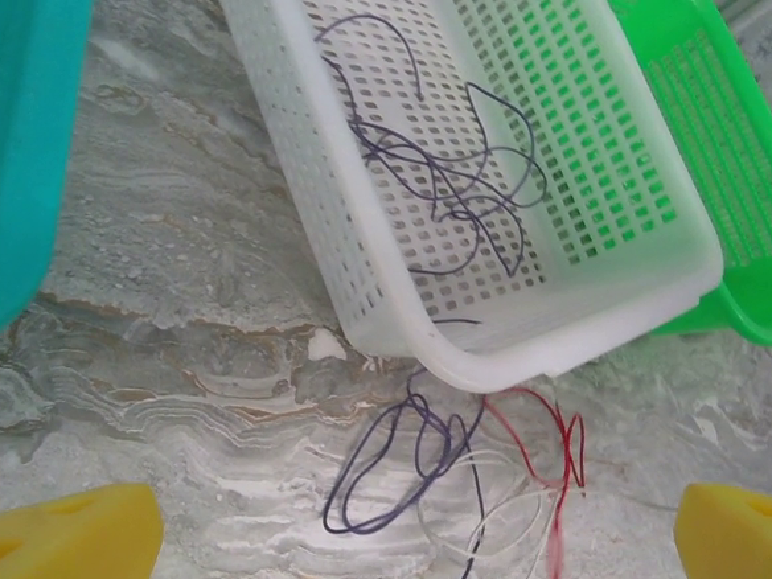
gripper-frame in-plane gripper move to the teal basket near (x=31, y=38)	left: 103 mm / up: 80 mm
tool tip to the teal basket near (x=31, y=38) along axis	85 mm
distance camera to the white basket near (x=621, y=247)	362 mm
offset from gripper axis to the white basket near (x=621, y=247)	right: 144 mm / down: 40 mm
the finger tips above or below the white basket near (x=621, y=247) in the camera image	below
